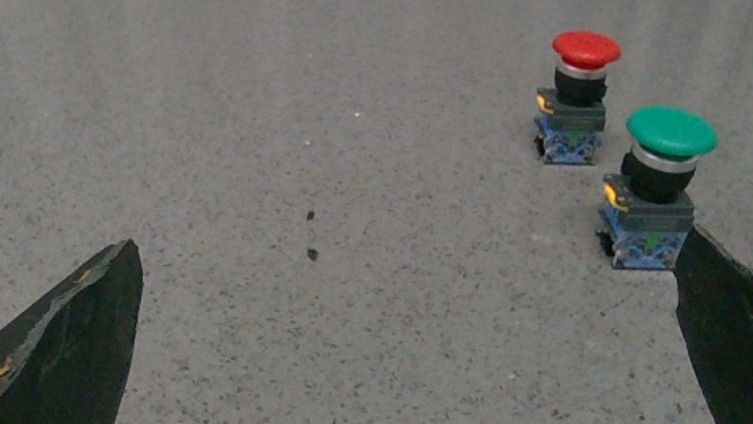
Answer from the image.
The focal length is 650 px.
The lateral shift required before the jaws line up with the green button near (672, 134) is 14.2 centimetres right.
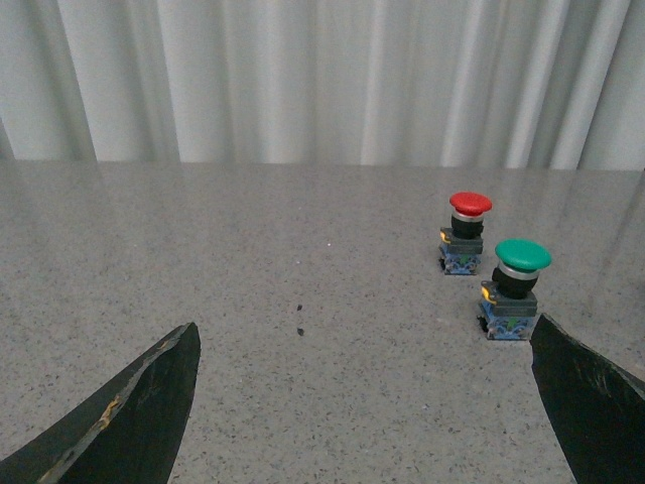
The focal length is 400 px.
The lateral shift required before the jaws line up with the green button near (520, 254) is 13.7 centimetres right.
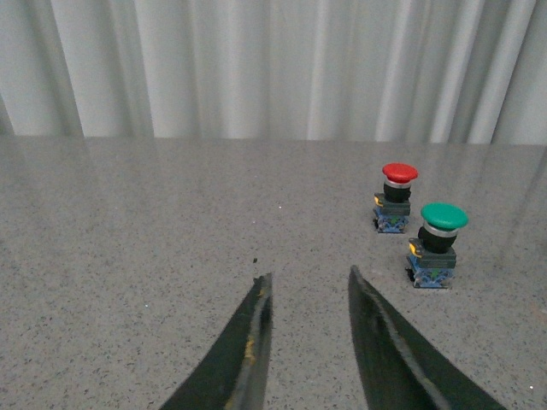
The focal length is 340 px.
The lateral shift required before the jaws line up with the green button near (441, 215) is 13.7 centimetres right.
